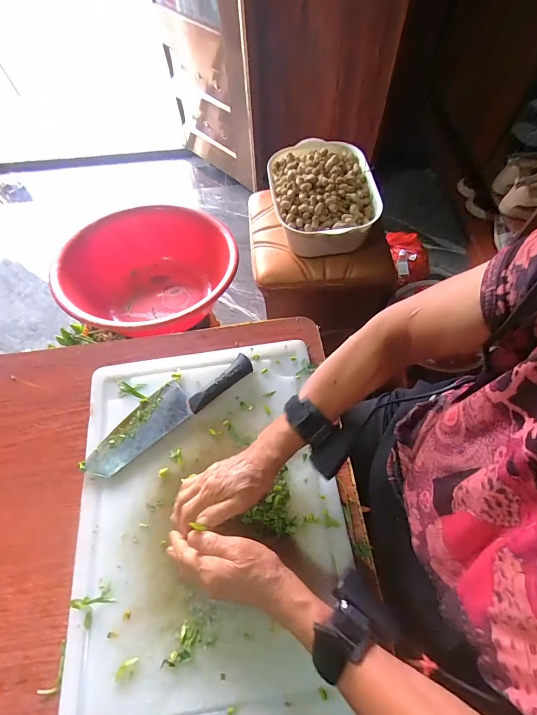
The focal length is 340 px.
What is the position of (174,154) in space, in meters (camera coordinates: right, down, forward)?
(-0.618, -1.331, 2.254)

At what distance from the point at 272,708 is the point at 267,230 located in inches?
39.35

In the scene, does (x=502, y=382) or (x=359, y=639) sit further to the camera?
(x=359, y=639)

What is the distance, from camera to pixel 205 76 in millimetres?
1771

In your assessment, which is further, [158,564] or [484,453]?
[158,564]

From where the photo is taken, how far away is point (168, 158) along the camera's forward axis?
7.271 ft

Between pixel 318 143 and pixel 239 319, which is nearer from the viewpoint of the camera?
pixel 318 143

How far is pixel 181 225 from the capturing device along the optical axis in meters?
0.84

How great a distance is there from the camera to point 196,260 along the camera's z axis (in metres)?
0.85

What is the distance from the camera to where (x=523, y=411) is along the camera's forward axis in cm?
25.0

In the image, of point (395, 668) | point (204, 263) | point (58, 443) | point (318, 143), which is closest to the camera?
point (395, 668)

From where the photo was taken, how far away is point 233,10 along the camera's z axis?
1108mm

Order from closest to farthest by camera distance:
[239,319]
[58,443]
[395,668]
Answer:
[395,668] → [58,443] → [239,319]

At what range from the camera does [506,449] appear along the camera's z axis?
10.08 inches

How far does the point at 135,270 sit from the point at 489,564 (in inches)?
33.24

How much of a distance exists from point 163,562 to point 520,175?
1.61 metres

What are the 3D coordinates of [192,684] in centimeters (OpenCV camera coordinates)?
(-8.2, 35.3, 37.1)

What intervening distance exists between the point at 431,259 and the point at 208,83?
1.39m

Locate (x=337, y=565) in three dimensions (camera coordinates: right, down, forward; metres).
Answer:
(0.084, 0.251, 0.416)

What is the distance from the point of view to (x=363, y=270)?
913mm

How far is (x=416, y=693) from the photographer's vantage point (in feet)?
0.94

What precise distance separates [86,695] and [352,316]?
883mm

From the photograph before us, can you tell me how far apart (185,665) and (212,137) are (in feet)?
7.52
